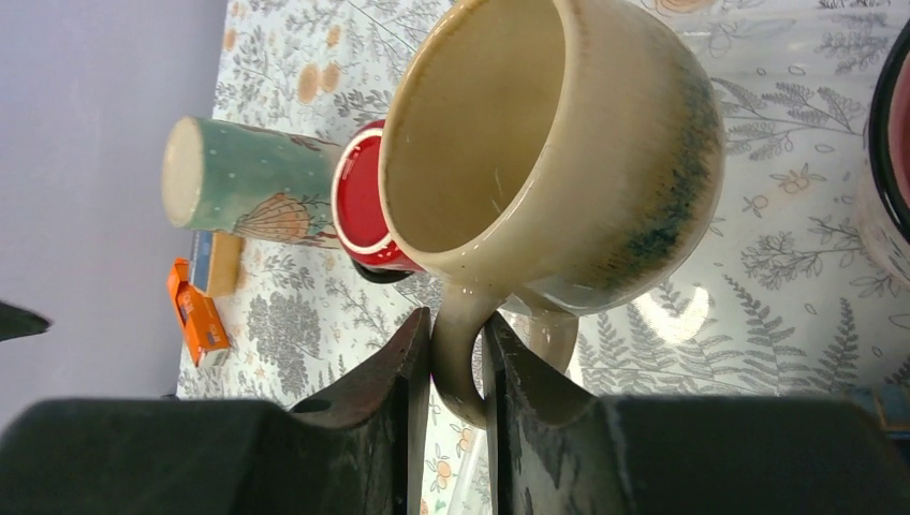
Prompt: Which should a helper touch first if told to work through the objects from left to right in this photo, the handle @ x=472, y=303 or the teal patterned mug @ x=245, y=174?
Response: the teal patterned mug

Prompt: A guess about which side of the teal patterned mug @ x=245, y=174 the cream mug @ x=551, y=155 is on turned out incorrect. Which side was guessed, left or right?
Response: left

Prompt: If the handle and the teal patterned mug @ x=245, y=174 were slid sideways until both sat on one line of sight from the camera, which would be hidden behind the other, the teal patterned mug @ x=245, y=174 or the handle?
Response: the teal patterned mug

Prompt: Which of the teal patterned mug @ x=245, y=174 or the handle has the larger y coordinate if y increases downward in the image?
Response: the handle

Prompt: A robot must accept the correct claim about distance to the camera. Which does it accept: the teal patterned mug @ x=245, y=174 is nearer or the handle is nearer?
Response: the handle is nearer

Prompt: Using screen coordinates where y increases downward, is the dy needed to move a cursor from the cream mug @ x=551, y=155 to the handle positive or negative?
Response: positive

